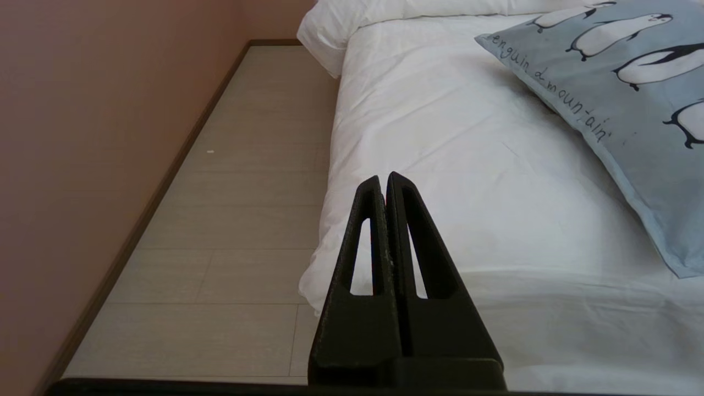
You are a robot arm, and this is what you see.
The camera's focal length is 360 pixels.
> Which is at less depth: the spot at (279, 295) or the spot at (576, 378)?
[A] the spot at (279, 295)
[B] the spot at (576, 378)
[B] the spot at (576, 378)
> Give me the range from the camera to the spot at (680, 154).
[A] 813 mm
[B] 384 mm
[B] 384 mm
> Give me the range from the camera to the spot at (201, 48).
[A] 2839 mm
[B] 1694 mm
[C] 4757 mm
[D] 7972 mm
[B] 1694 mm
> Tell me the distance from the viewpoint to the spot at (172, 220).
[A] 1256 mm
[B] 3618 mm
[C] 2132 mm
[A] 1256 mm
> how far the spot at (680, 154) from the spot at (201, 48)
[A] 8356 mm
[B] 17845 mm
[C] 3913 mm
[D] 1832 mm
[D] 1832 mm
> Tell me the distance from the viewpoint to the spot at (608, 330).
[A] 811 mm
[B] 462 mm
[B] 462 mm
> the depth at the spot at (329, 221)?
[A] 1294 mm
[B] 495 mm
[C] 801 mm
[B] 495 mm
